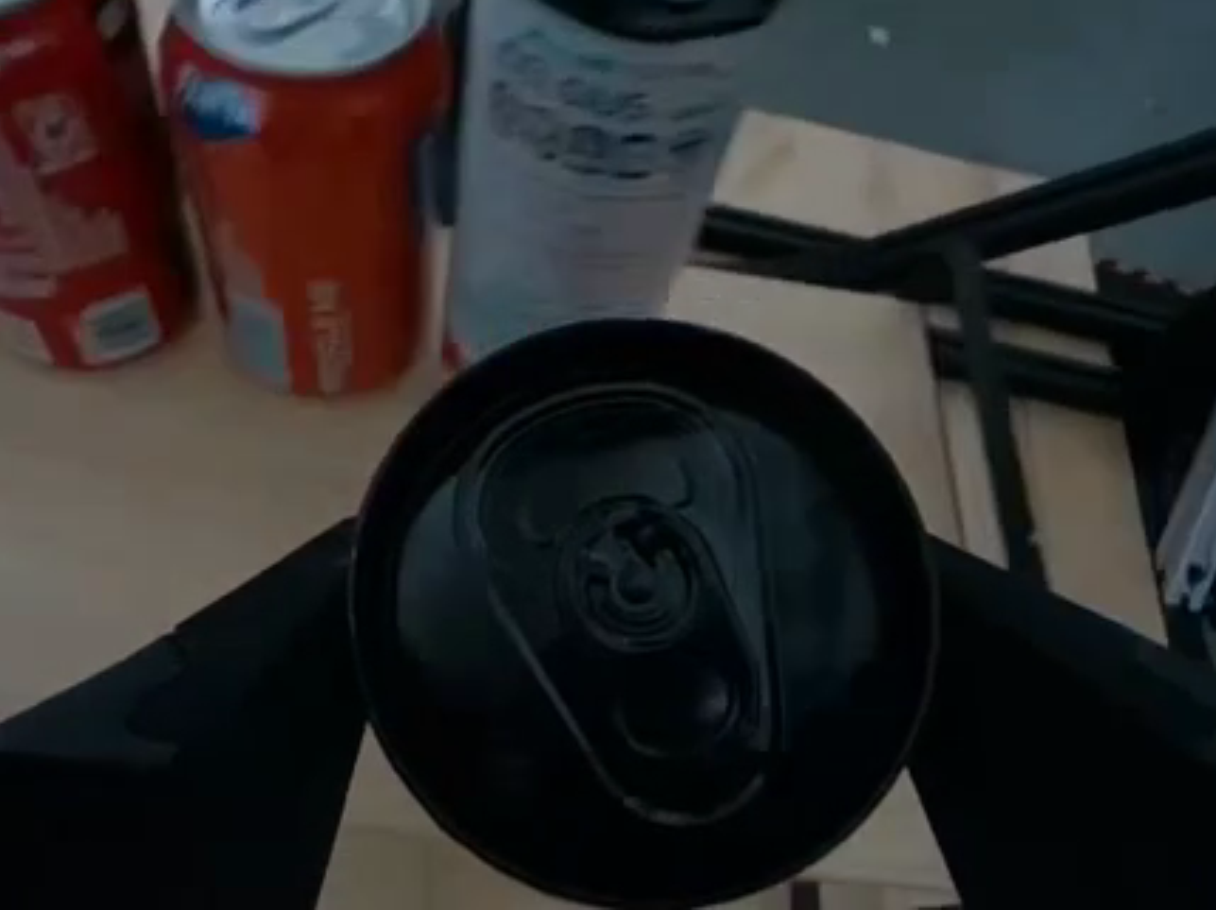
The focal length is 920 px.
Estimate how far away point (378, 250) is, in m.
0.23
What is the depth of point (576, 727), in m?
0.09
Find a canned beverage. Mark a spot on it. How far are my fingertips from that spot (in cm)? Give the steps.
Where the fingertips would meet: pixel (623, 568), depth ~ 11.0 cm
Canned beverage: pixel (301, 58), depth ~ 18.7 cm
Forward = object depth - fingertip depth = 18.7 - 11.0 = 7.7 cm
Right of the fingertips ~ -5.9 cm
Down from the fingertips ~ -9.1 cm
Straight-line distance = sqrt(forward**2 + right**2 + down**2) = sqrt(7.7**2 + (-5.9)**2 + (-9.1)**2) = 13.3 cm
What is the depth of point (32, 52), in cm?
18.8
